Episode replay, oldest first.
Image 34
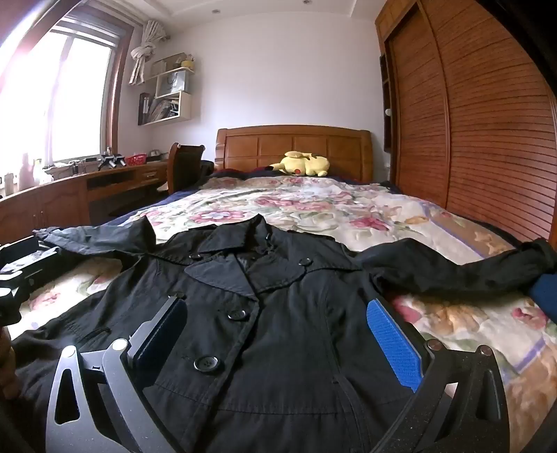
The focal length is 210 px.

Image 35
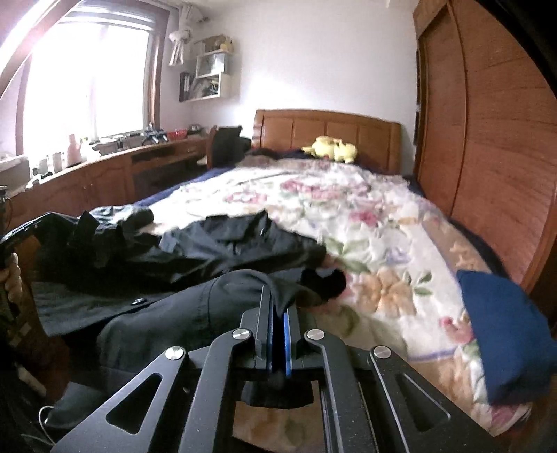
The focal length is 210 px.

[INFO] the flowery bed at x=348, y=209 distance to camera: 90 cm.
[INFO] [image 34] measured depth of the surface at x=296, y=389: 14 cm.
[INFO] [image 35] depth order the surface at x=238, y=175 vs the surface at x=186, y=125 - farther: The surface at x=186, y=125.
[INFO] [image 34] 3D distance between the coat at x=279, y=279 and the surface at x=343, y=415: 24 cm.
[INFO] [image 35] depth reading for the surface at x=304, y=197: 102 cm.
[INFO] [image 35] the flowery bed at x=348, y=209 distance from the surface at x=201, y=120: 214 cm.
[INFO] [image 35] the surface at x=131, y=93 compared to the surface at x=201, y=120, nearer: The surface at x=131, y=93.
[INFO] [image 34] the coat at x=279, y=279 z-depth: 33 cm.
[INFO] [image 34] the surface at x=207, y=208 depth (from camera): 84 cm.
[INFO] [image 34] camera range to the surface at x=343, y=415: 11 cm.
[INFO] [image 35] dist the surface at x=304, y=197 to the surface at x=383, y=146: 129 cm.
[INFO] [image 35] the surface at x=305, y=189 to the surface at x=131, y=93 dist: 190 cm.
